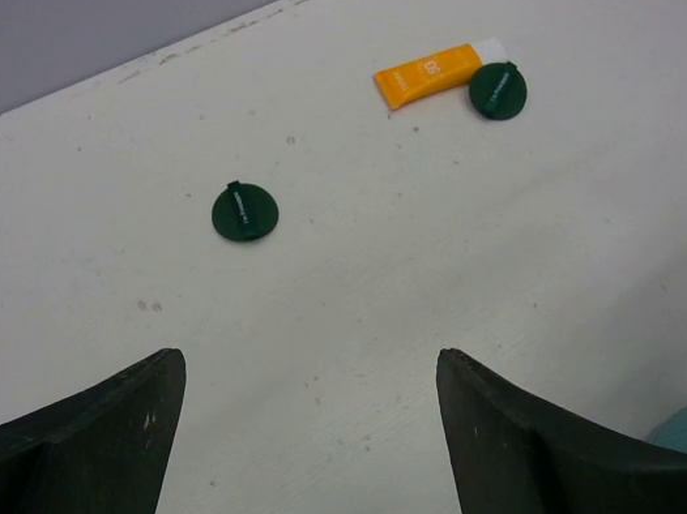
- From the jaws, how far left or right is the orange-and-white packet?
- Right: 10.9 cm.
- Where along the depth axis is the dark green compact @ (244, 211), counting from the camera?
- 39.2 cm.
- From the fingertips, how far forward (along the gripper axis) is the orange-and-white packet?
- 35.8 cm.
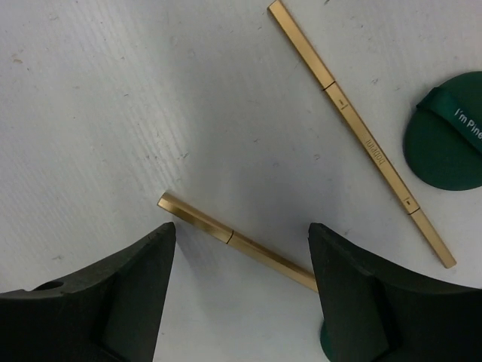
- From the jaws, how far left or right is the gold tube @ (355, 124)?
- Right: 5.1 cm.
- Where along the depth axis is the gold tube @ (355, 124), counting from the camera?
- 13.1 cm.
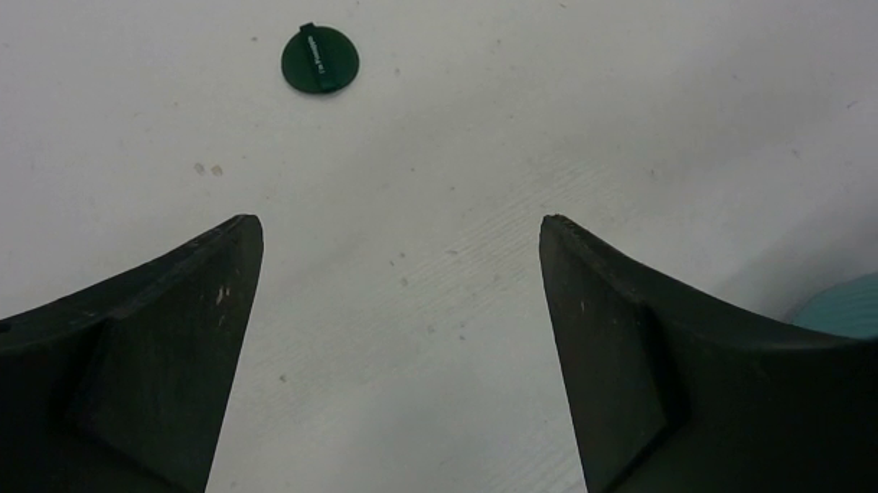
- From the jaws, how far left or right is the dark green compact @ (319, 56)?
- Left: 6.1 cm.
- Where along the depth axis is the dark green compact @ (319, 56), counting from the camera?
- 37.2 cm.
